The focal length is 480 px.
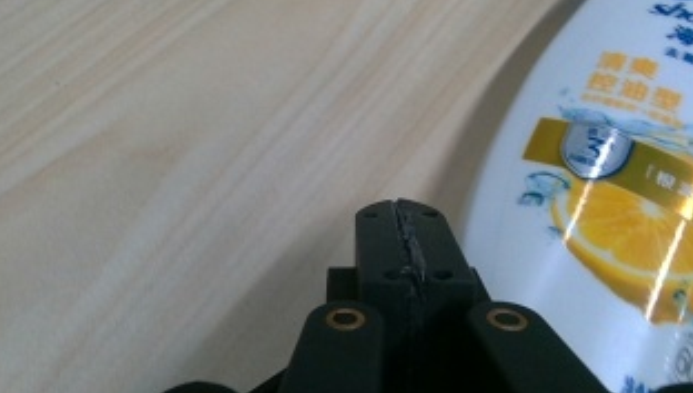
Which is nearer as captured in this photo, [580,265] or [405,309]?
[405,309]

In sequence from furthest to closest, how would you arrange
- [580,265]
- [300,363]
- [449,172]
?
[449,172]
[580,265]
[300,363]

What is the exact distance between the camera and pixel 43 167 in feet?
0.417

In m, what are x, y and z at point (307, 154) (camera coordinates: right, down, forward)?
(-0.011, -0.012, 0.135)

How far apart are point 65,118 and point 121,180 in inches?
0.98

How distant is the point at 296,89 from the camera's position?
142 mm

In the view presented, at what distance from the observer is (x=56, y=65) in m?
0.138

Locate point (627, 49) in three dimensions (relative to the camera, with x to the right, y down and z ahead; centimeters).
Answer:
(7.5, -3.9, 12.7)

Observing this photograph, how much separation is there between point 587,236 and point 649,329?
0.090ft

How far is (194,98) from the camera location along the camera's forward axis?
0.454ft

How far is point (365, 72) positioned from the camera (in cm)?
14.7

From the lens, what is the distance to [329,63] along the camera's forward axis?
147 millimetres

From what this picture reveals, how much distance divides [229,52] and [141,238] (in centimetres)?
6.1

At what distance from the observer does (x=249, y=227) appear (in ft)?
0.414

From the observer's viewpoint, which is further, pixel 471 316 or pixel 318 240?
pixel 318 240

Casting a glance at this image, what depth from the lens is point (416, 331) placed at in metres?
0.077

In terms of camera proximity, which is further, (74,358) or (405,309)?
(74,358)

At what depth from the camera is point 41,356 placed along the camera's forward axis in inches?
4.36

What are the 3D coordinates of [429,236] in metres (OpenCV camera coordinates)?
(0.016, 0.007, 0.090)

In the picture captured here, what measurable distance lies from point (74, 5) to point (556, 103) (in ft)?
0.467

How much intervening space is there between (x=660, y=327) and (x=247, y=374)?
0.290 feet

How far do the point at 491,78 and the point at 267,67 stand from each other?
69 millimetres

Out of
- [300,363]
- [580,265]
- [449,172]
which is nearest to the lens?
[300,363]
